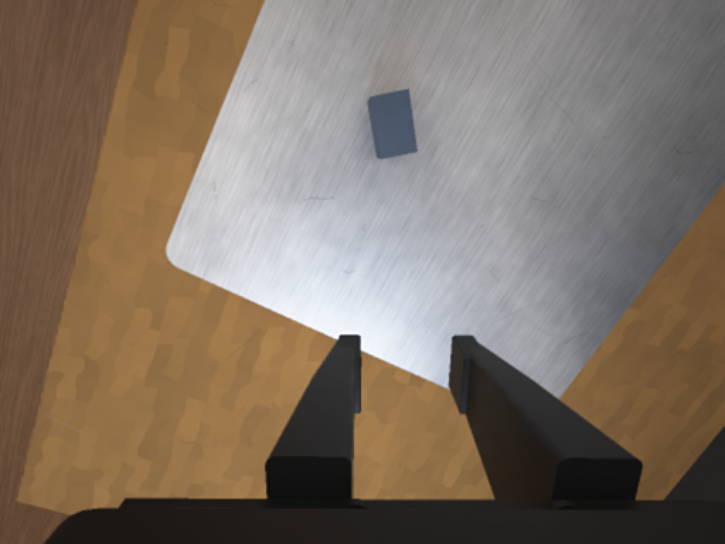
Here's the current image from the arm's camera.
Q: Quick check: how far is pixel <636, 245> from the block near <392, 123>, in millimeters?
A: Close to 194 mm.
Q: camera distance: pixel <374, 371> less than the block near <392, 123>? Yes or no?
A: No
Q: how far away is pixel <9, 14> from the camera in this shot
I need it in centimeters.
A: Maybe 82.7 cm.
